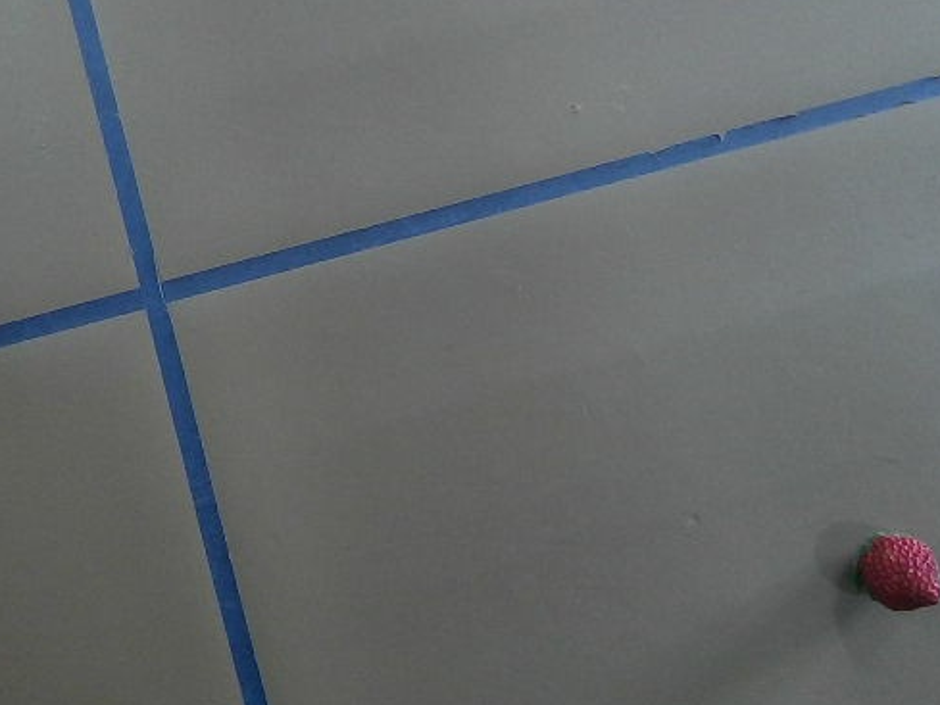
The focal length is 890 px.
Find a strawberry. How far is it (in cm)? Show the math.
Location: (896, 569)
Edges: (899, 534), (899, 609)
Apparent span = 609 − 534 = 75 px
Real span ≈ 3.1 cm
Distance from the camera = focal length × real span / apparent span = 890 × 3.1 / 75 = 36.8 cm
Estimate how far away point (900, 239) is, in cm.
40.5
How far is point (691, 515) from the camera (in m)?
0.394
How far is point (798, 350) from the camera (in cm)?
40.1
